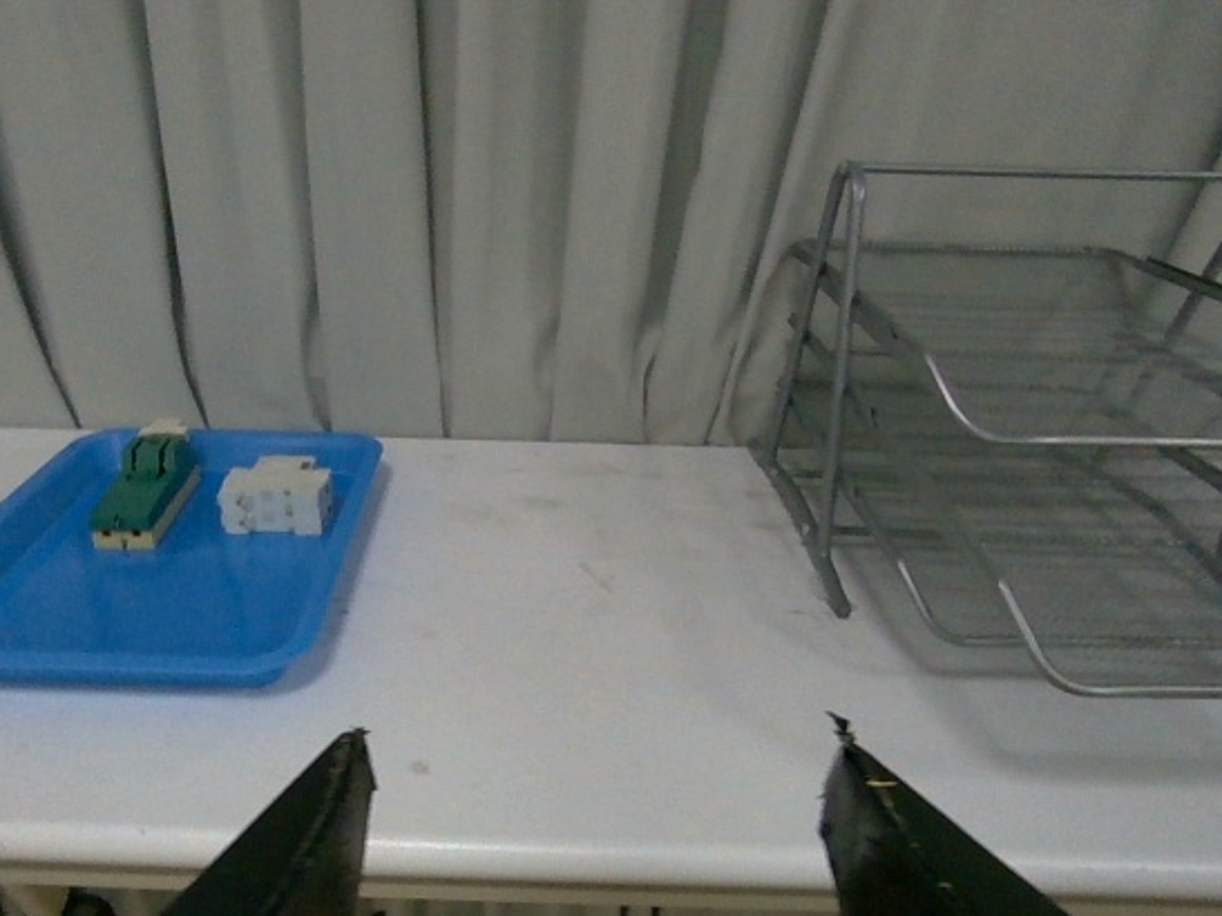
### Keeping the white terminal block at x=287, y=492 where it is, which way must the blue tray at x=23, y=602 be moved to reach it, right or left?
right

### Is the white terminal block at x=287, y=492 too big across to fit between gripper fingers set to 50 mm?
yes

